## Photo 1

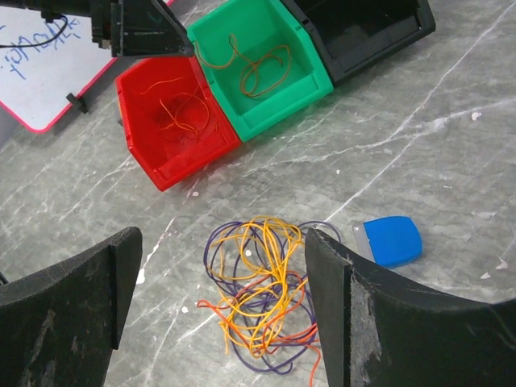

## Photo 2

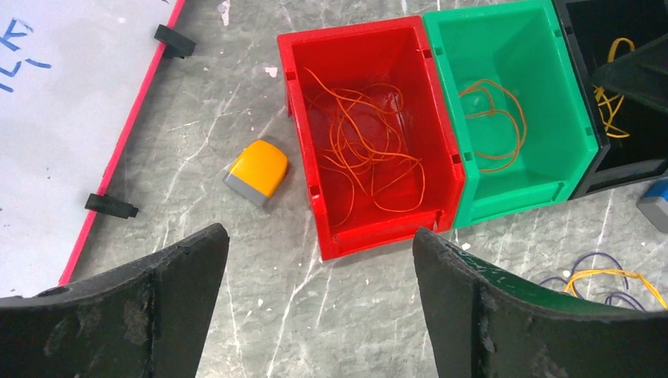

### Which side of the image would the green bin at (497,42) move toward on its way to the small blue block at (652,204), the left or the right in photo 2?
Right

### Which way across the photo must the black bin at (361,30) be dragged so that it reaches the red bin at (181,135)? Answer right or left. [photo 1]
Left

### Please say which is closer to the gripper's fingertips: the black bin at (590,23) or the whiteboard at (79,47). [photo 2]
The whiteboard

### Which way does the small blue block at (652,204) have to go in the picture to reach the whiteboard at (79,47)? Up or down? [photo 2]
Up

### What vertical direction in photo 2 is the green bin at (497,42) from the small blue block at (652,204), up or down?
Up

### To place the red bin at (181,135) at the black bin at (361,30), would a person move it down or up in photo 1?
Up

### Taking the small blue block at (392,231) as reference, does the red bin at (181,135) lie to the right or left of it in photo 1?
Left

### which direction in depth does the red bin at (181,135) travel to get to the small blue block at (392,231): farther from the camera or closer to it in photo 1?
Closer

